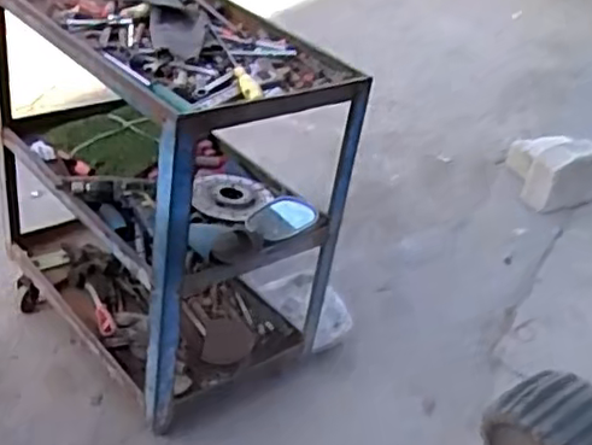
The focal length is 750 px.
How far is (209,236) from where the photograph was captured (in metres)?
1.443

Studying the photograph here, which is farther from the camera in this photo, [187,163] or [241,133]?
[241,133]

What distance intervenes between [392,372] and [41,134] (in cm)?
94.7

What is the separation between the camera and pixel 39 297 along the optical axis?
1.725 m

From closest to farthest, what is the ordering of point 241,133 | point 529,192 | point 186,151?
1. point 186,151
2. point 529,192
3. point 241,133

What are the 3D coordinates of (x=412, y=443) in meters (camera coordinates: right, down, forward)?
(0.243, 0.459, 1.549)

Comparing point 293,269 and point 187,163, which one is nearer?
point 187,163

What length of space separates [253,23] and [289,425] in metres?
0.825

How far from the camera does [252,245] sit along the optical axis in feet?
4.826

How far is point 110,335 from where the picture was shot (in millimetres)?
1530

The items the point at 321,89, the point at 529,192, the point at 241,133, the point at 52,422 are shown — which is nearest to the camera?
the point at 321,89

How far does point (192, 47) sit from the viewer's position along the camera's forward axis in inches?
50.00

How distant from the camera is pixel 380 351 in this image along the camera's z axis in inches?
69.41

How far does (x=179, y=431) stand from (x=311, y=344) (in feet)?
1.060

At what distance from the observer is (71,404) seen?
150.5 centimetres

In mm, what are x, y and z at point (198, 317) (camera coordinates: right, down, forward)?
(-200, 195, 1530)

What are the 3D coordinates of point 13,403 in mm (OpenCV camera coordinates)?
(-575, 369, 1514)

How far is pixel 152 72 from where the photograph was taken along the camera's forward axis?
1.226m

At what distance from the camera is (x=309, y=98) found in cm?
122.8

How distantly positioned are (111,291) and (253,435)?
46.4 cm

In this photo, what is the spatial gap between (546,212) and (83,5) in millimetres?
1540

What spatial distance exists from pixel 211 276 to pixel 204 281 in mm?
18
